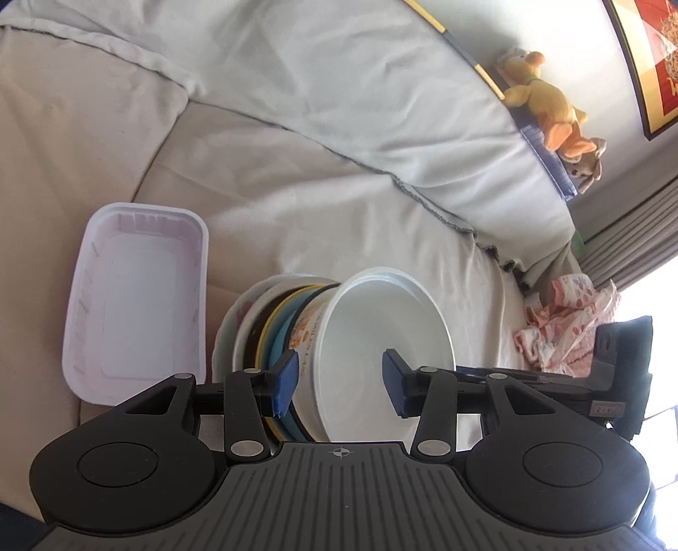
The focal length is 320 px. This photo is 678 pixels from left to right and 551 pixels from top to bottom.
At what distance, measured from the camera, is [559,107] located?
0.46m

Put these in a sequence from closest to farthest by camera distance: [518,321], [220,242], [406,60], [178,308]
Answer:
[178,308]
[220,242]
[406,60]
[518,321]

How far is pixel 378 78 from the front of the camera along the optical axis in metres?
0.44

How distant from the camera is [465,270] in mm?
619

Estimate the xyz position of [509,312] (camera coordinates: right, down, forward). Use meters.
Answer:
(0.438, 0.085, 0.727)

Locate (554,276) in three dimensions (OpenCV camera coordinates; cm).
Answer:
(69.8, -0.8, 85.2)

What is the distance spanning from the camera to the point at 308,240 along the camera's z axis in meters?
0.38

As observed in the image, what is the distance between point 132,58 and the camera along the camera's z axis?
1.014 feet

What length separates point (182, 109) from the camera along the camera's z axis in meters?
0.37

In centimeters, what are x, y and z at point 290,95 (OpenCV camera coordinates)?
(-7.8, -29.9, 44.9)

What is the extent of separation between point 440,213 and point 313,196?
14.70 inches

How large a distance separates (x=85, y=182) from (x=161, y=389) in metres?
0.28

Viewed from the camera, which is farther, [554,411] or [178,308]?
[178,308]

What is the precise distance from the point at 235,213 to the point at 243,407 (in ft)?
0.94

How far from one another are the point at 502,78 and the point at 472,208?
35.7 centimetres

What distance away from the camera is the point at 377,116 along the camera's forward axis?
49.8 cm

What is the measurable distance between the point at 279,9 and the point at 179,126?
226 mm

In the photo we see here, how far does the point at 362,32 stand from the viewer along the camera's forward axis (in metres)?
0.37

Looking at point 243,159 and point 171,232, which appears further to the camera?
point 243,159

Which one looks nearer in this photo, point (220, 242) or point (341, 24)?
point (220, 242)

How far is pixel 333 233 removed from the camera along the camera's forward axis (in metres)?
0.41

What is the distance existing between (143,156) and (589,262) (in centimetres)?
137.5

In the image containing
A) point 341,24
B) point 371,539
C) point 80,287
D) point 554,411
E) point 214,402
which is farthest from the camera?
point 341,24
